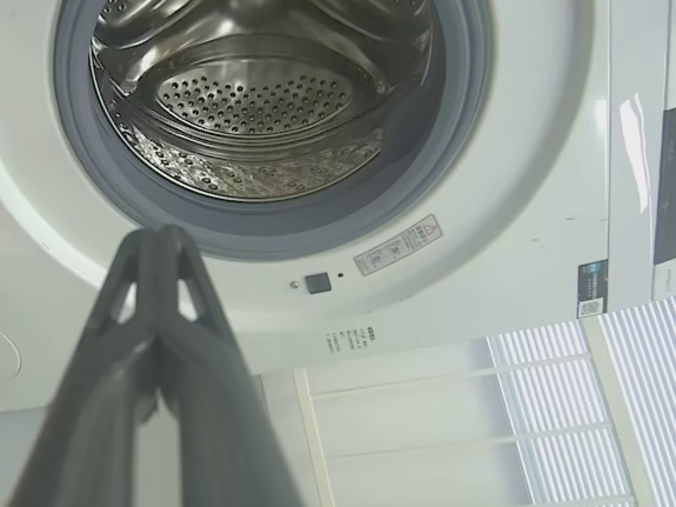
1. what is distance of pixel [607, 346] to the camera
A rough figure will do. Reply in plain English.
The camera sees pixel [607, 346] at a depth of 201 cm.
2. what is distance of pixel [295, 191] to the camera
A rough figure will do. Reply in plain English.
The camera sees pixel [295, 191] at a depth of 56 cm.
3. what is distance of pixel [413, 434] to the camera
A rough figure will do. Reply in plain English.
The camera sees pixel [413, 434] at a depth of 204 cm.
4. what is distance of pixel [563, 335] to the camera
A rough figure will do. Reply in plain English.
The camera sees pixel [563, 335] at a depth of 200 cm.
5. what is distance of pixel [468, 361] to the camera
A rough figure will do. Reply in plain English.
The camera sees pixel [468, 361] at a depth of 204 cm.
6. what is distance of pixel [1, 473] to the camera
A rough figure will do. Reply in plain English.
The camera sees pixel [1, 473] at a depth of 71 cm.
